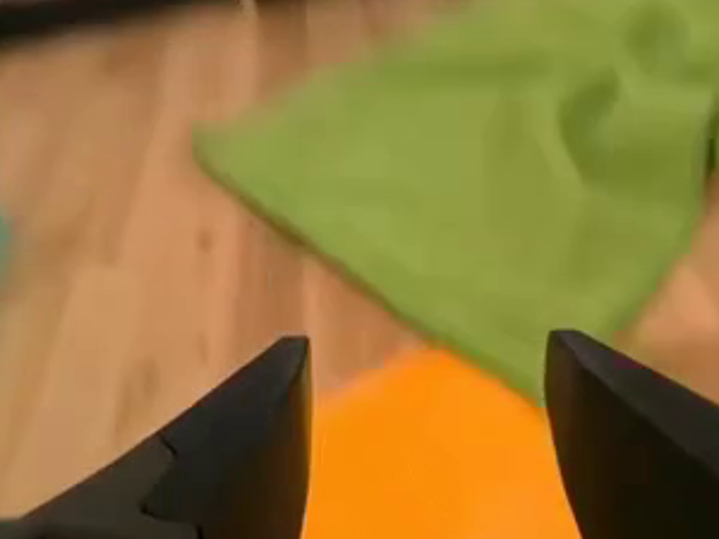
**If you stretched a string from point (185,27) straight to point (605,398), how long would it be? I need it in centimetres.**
58.1

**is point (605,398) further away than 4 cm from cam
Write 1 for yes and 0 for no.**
1

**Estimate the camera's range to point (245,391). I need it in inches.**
3.3

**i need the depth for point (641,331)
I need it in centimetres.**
31.8

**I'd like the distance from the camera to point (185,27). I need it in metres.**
0.603

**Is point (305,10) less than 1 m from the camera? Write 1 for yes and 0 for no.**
1

